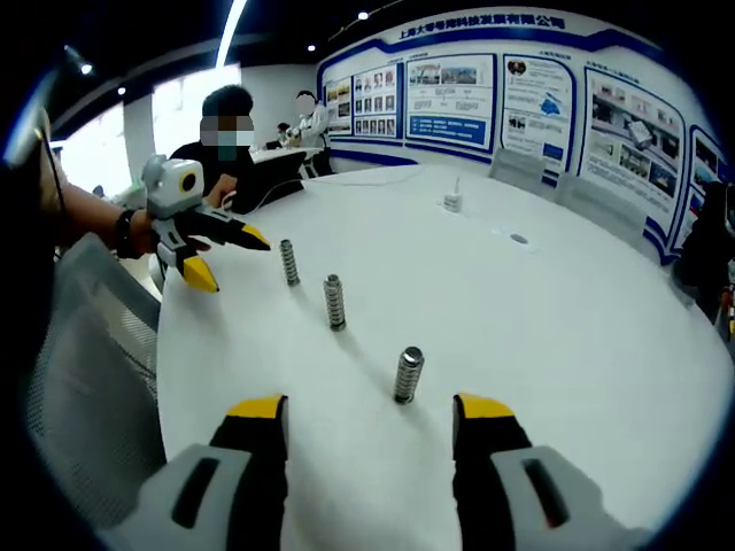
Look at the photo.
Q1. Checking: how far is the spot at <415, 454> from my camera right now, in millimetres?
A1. Depth: 136 millimetres.

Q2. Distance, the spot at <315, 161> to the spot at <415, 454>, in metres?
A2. Close to 2.627 metres.

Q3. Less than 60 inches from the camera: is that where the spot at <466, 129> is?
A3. No

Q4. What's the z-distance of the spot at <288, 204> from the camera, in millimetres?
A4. It's about 561 millimetres away.

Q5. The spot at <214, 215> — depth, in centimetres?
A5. Around 26.1 centimetres.

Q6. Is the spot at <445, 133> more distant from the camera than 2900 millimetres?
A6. No

